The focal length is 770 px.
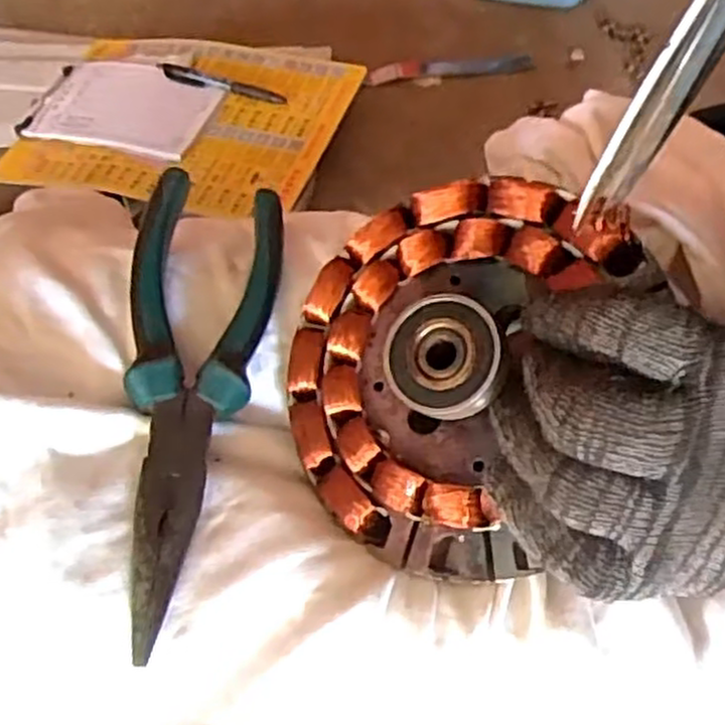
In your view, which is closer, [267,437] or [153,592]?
[153,592]

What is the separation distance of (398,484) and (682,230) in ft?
0.462

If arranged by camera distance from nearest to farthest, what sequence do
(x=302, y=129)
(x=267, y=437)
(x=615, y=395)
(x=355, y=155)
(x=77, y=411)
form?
1. (x=615, y=395)
2. (x=77, y=411)
3. (x=267, y=437)
4. (x=302, y=129)
5. (x=355, y=155)

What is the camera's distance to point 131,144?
702 millimetres

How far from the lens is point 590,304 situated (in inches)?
8.56

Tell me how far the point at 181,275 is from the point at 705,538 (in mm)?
211

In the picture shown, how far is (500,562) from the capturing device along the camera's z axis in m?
0.255

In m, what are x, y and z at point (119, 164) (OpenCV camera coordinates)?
(-0.218, -0.177, 0.691)

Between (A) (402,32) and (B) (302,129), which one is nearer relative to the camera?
(B) (302,129)

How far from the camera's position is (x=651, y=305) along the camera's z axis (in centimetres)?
21.2

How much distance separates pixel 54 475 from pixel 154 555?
0.045 metres

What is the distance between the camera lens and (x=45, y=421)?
266mm

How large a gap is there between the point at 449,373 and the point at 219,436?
0.095 metres

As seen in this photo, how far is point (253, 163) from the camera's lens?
681 mm

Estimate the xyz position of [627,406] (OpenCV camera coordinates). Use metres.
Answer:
(0.070, 0.012, 0.204)

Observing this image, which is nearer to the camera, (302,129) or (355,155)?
(302,129)

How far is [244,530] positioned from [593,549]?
11.5 centimetres

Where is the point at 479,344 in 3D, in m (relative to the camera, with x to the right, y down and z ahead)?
(0.037, -0.006, 0.242)

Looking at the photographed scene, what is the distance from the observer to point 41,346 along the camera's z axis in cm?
29.0

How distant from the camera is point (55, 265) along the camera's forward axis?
0.311m

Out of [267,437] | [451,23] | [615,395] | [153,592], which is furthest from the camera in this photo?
[451,23]

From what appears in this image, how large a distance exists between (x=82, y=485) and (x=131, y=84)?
0.585 meters

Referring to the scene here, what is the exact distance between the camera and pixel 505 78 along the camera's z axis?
3.051 feet
